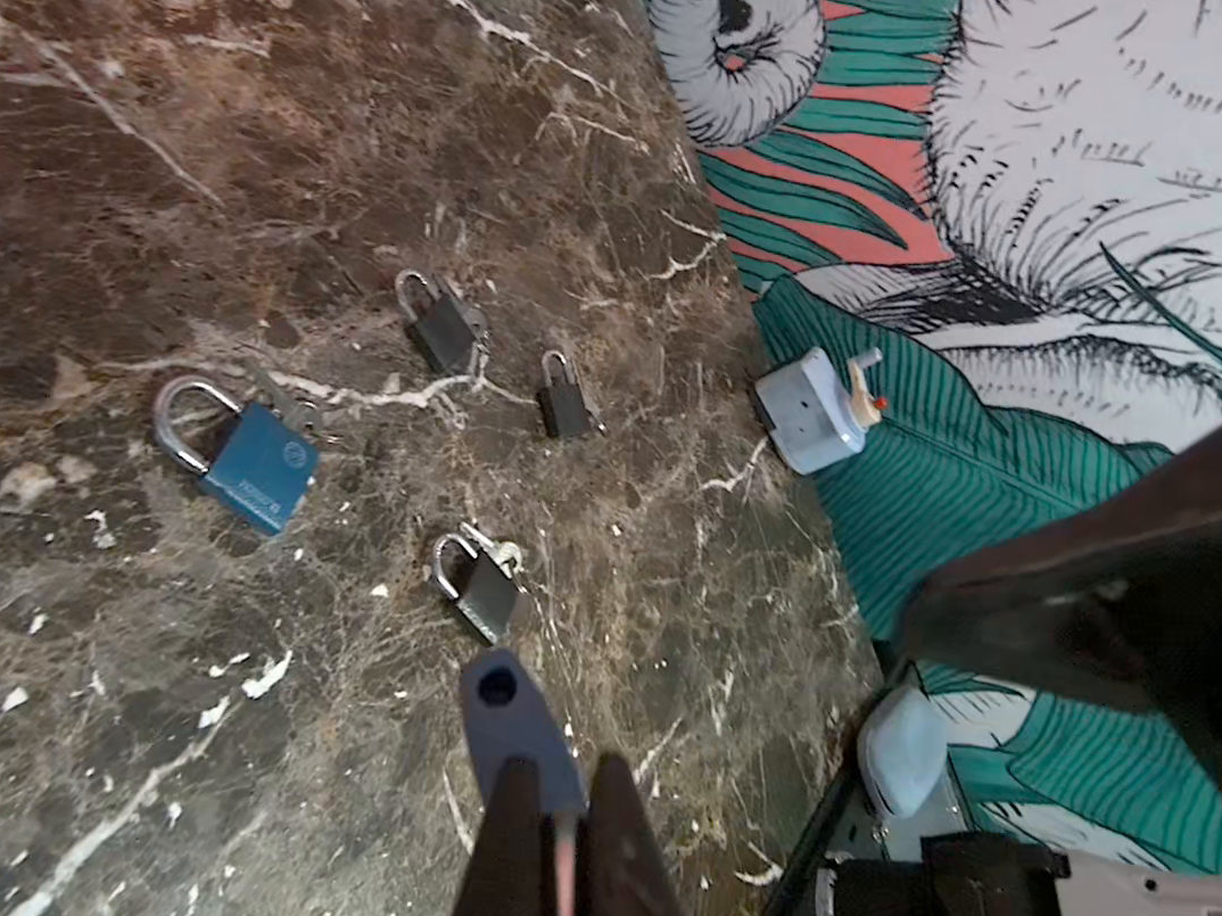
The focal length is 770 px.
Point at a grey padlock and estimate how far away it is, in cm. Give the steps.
Location: (471, 578)
Endpoints: (436, 540), (510, 620)
Apparent size = sqrt((510 - 436)**2 + (620 - 540)**2) = 109 px
Physical size ~ 5.0 cm
Distance = focal length * physical size / apparent size = 770 * 5.0 / 109 = 35.3 cm
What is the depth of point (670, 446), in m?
0.544
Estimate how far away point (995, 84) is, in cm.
66.0
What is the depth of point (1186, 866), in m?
0.648
